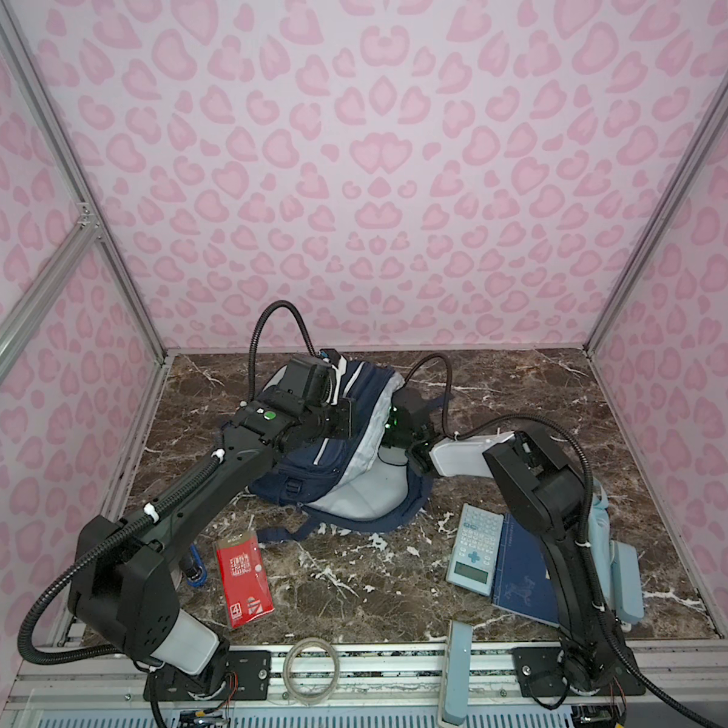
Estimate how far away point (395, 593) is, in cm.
83.6
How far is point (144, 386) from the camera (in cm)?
121.1
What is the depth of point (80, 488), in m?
0.94
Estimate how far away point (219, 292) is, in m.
1.12
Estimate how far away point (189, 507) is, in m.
0.47
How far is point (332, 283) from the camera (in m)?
1.11
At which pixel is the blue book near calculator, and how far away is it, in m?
(523, 583), 0.834 m
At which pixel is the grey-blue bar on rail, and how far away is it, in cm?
(459, 663), 75.1 cm
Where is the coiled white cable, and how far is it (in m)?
(305, 641), 0.765 m
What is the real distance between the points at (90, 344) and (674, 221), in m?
1.27
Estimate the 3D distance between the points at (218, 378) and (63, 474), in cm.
40.8
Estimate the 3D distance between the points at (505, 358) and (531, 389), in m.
0.11
